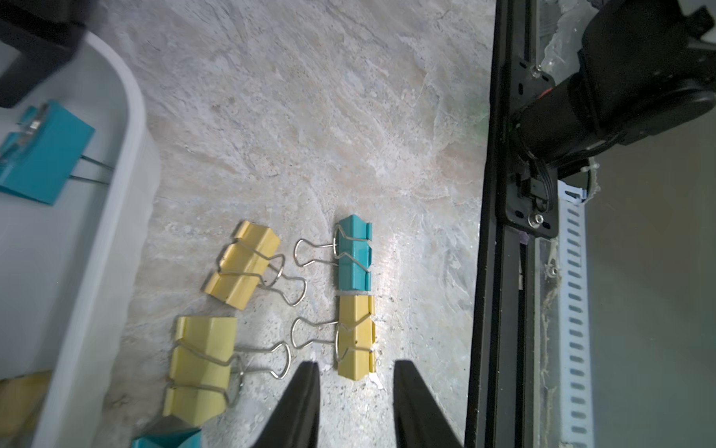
| nearer item, the yellow clip at [355, 339] vs the point at [582, 430] | The yellow clip at [355, 339]. |
| the point at [392, 438] depth value | 189 mm. |
| measured depth of the point at [160, 255] | 170 mm. |
| the point at [263, 191] distance from viewpoint | 199 mm. |
| the point at [349, 250] range from camera | 193 mm. |
| measured distance the yellow clip at [355, 339] to the point at [160, 255] | 137 mm. |
| the point at [475, 398] depth (from camera) | 218 mm. |
| the point at [302, 94] depth | 228 mm. |
